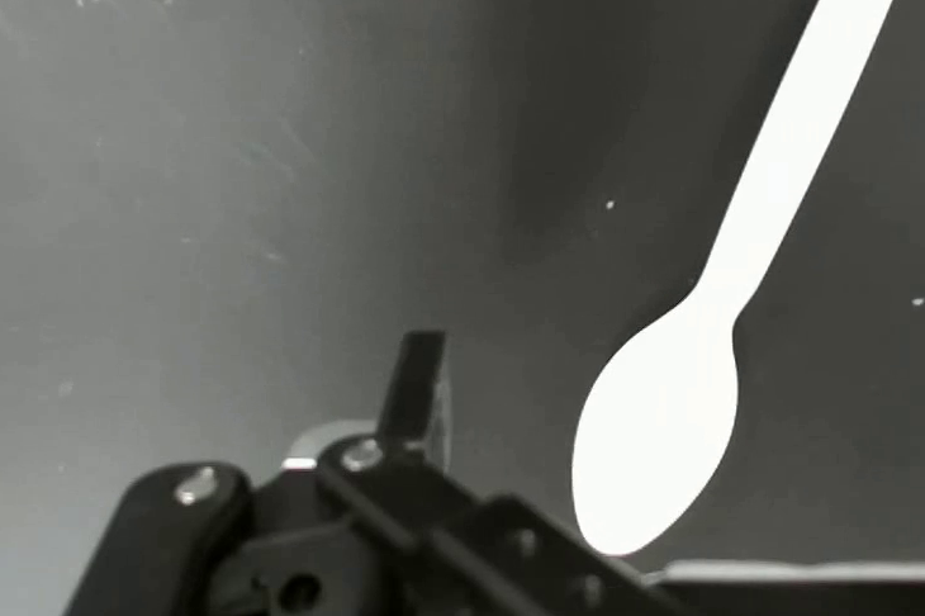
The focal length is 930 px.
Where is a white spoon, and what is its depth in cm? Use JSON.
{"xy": [662, 401], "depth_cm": 20.2}
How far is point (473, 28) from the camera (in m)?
0.174
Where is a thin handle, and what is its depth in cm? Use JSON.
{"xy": [848, 17], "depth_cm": 17.8}
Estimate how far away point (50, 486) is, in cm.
19.8
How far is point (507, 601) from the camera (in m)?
0.084
